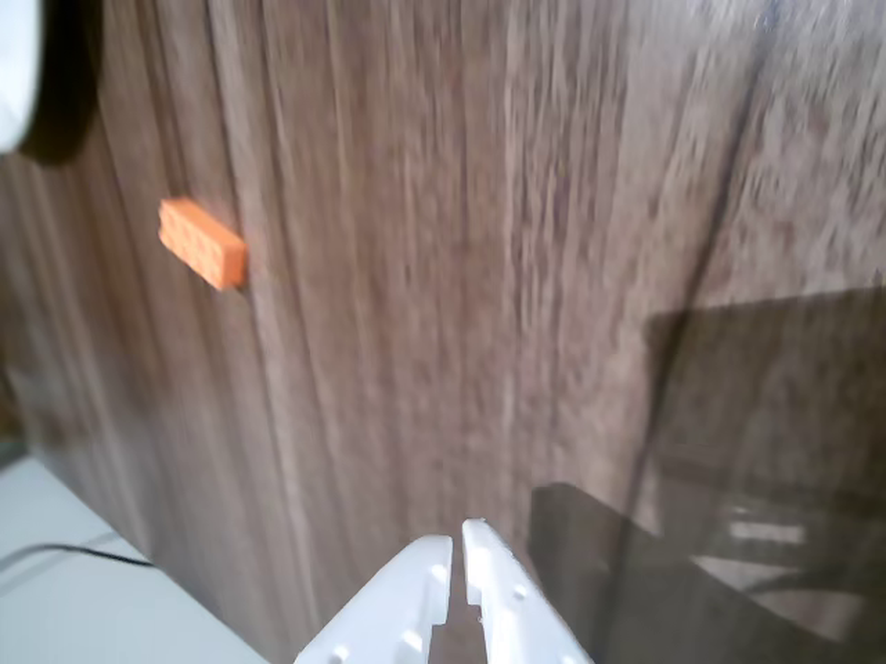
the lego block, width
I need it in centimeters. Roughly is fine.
2 cm
